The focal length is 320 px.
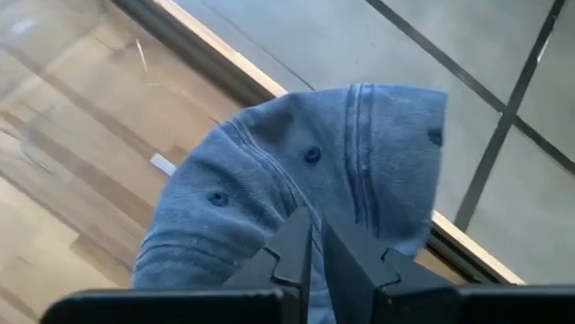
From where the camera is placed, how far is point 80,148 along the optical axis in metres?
0.267

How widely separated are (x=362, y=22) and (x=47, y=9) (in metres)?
1.351

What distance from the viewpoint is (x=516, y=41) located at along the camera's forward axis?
5.321 feet

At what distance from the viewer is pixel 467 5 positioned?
160.8cm

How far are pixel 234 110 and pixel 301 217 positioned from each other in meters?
0.234

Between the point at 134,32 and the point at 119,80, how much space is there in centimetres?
5.2

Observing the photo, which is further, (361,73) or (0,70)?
(361,73)

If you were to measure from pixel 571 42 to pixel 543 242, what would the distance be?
47.21 inches

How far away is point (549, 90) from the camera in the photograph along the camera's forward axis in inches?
62.05

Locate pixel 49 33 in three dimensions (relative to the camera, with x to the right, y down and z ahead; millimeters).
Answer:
(-213, -115, 284)

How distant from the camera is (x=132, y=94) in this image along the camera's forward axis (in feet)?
0.956

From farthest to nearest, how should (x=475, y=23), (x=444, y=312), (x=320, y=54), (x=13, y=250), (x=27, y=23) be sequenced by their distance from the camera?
(x=475, y=23) > (x=320, y=54) > (x=27, y=23) > (x=13, y=250) > (x=444, y=312)

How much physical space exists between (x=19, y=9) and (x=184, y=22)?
0.461ft

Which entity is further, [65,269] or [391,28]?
[391,28]

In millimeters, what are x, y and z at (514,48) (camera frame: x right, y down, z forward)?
(1158, -578, 1600)

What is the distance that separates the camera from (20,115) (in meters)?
0.262

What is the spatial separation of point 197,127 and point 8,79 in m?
0.157

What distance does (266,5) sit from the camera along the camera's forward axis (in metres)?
1.306

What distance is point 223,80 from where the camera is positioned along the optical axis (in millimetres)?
311

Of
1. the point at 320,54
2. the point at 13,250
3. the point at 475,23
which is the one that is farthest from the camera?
the point at 475,23

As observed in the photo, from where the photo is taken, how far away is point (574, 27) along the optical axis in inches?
70.40

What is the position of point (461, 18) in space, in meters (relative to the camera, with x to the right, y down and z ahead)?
(0.861, -0.713, 1.565)

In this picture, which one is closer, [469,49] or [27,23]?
[27,23]
